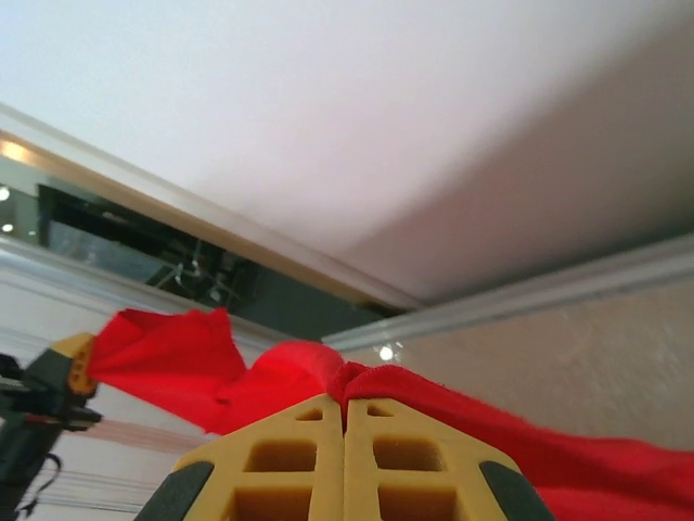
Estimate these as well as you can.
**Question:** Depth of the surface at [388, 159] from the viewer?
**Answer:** approx. 49.2 centimetres

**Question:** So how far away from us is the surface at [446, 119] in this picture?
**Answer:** approx. 42.5 centimetres

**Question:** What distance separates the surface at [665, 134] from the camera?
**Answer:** approx. 39.2 centimetres

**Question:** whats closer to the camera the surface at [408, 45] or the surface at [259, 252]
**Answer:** the surface at [408, 45]

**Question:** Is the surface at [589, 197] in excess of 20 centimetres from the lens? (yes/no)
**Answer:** yes

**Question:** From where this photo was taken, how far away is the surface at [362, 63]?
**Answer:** approx. 38.4 centimetres

